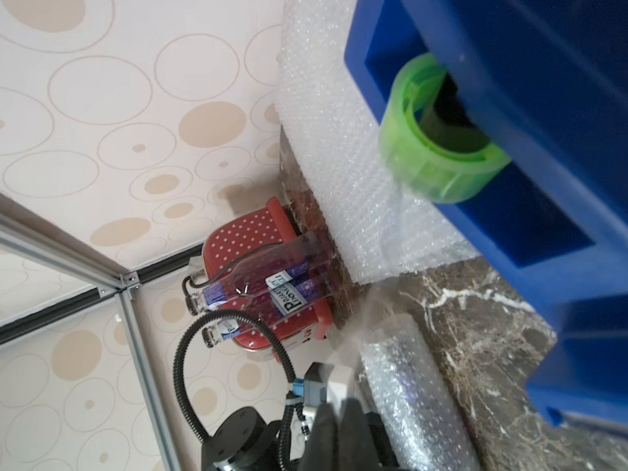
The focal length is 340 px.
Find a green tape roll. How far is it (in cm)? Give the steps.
Pixel: (446, 175)
Edge pixels: (392, 85), (473, 195)
Size in pixels = √((473 − 392)² + (195 − 85)²) = 137 px
Physical size ≈ 4.0 cm
Depth = focal length × physical size / size in pixels = 340 × 4.0 / 137 = 9.9 cm
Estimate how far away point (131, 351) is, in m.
0.804
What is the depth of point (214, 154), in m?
0.603
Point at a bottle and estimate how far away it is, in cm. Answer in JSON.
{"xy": [262, 270], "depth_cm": 48.1}
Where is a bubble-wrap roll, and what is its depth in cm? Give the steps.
Pixel: (409, 392)
Edge pixels: (392, 445), (460, 417)
Size in pixels = √((460 − 392)² + (445 − 417)²) = 74 px
Physical size ≈ 6.5 cm
Depth = focal length × physical size / size in pixels = 340 × 6.5 / 74 = 29.9 cm
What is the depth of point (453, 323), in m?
0.269
